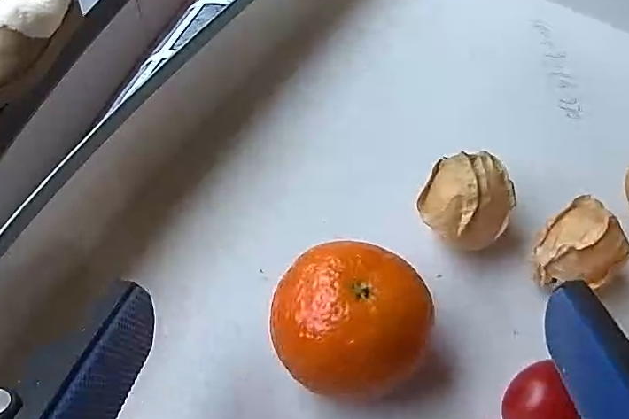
Input: If one arm comes in from the left edge of the photo and another from the right, which arm is farther from the small red tomato at pixel (x=536, y=410), right or left?
Output: Left
Input: Which of the mandarin at pixel (x=353, y=314) or the small red tomato at pixel (x=536, y=410) would a wiper moving upward from the image's bottom border reach sooner?
Output: The small red tomato
Input: If the image were wrongly displayed as its mirror image, which way would one look from the small red tomato at pixel (x=536, y=410) to find the mandarin at pixel (x=353, y=314), left or right?
Output: Right
